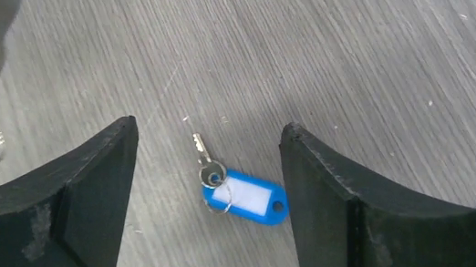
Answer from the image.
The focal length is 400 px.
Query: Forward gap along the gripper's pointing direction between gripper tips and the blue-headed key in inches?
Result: 0.3
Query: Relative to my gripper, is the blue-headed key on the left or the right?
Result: right
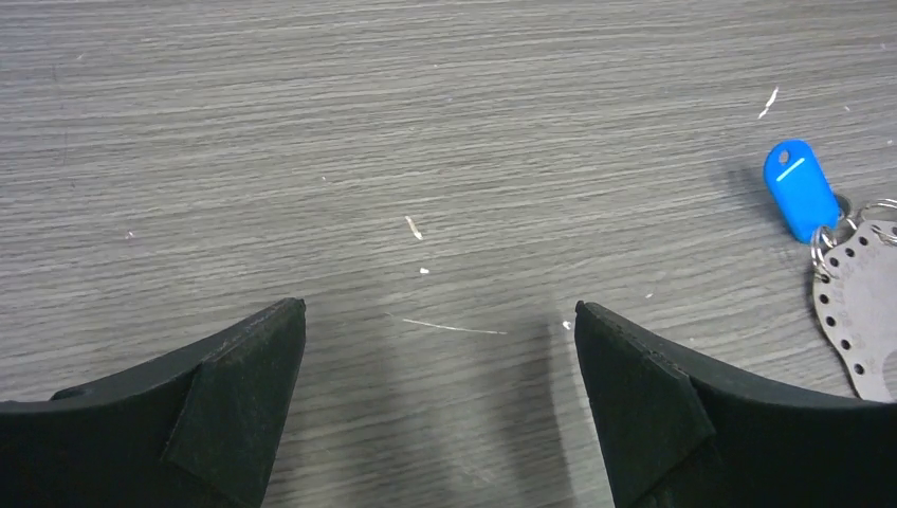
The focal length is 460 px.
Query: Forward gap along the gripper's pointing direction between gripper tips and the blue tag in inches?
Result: 2.4
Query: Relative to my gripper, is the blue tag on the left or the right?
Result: right
